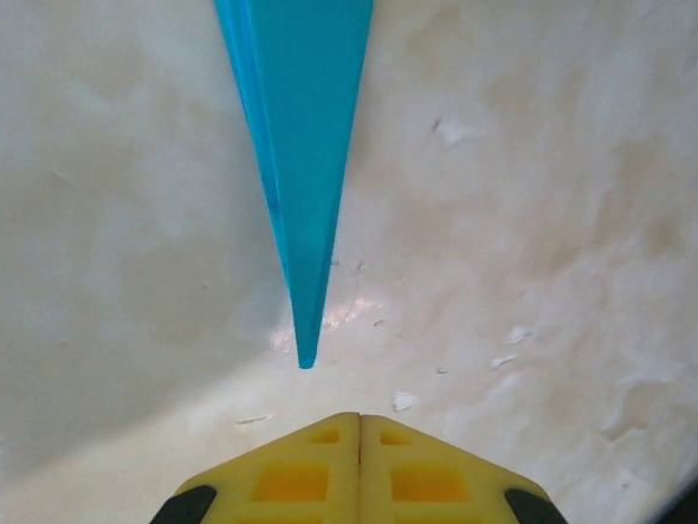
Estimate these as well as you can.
fingertips to the small white fleck seen at [402, 400] along approach axis	0.04 m
left or right the small white fleck seen at [402, 400]	right
